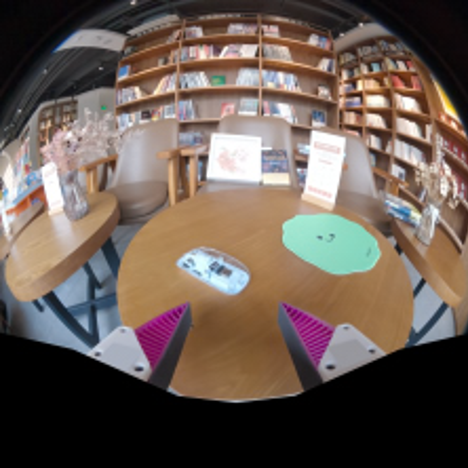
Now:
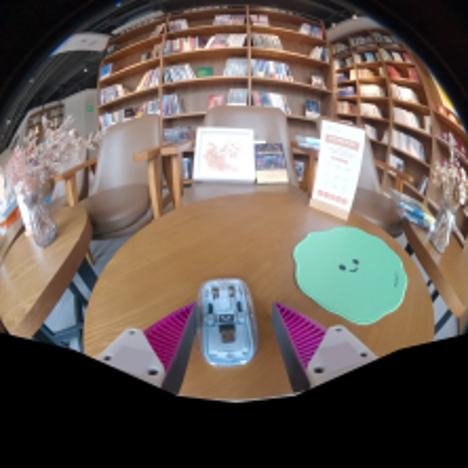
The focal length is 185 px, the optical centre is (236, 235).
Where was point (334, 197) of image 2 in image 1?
[321, 191]
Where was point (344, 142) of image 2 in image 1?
[329, 147]
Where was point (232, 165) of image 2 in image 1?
[242, 168]
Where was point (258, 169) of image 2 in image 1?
[264, 172]
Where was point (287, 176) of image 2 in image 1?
[289, 179]
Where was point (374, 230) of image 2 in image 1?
[354, 218]
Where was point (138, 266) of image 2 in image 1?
[167, 229]
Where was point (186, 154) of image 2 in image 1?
[200, 158]
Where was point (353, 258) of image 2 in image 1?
[330, 232]
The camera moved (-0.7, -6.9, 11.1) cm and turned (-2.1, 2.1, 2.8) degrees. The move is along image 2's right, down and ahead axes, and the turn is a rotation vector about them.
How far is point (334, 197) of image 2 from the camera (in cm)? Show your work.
Same point in image 1: (321, 191)
Lens distortion: too large to triangulate
Depth by eye ≈ 39.7 cm
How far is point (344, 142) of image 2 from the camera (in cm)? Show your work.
Same point in image 1: (329, 147)
Lens distortion: too large to triangulate
Depth by eye ≈ 31.6 cm
